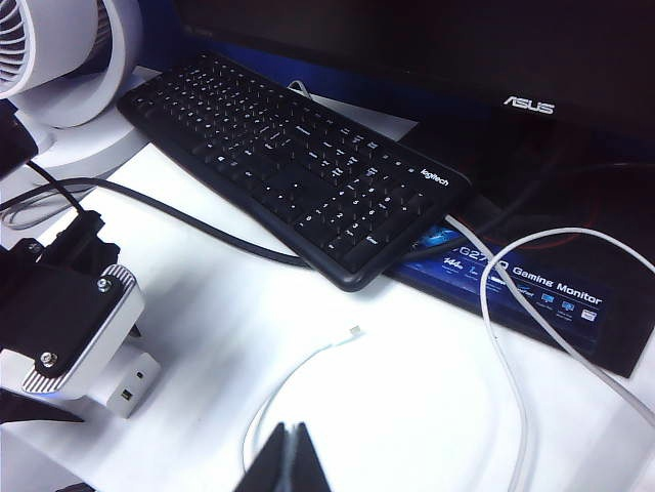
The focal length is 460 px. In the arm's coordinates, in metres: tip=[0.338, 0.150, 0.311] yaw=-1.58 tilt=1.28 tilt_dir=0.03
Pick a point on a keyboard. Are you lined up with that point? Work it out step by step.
Keyboard: pixel (298, 165)
Spot straight below the gripper: below the picture
Gap right in the picture ≈ -0.057 m
Gap up in the picture ≈ 0.320 m
Picture right, in the arm's axes = (cos(yaw), sin(yaw)) = (cos(-1.58), sin(-1.58)) = (-0.009, -1.000)
Picture up, in the arm's axes = (-sin(yaw), cos(yaw)) = (1.000, -0.009)
Move = gap right × picture right + gap up × picture up = -0.057 × (-0.009, -1.000) + 0.320 × (1.000, -0.009) = (0.321, 0.054) m
Target = tip + move = (0.338, 0.150) + (0.321, 0.054) = (0.659, 0.204) m
Length of the move = √(0.321² + 0.054²) = 0.326 m
Lined up (within 0.02 m)? 0.326 ≥ 0.02, so no
